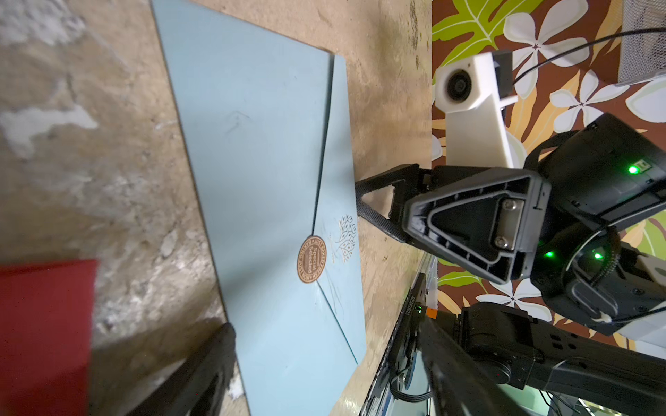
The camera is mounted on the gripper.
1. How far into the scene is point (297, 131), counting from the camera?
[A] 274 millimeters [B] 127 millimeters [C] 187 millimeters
[B] 127 millimeters
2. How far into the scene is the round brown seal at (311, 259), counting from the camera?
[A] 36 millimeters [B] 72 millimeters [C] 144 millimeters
[C] 144 millimeters
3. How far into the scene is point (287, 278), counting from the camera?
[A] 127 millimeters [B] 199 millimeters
[A] 127 millimeters
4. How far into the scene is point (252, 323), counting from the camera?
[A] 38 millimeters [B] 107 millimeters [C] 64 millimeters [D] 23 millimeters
[B] 107 millimeters
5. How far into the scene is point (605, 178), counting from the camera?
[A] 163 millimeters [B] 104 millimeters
[A] 163 millimeters
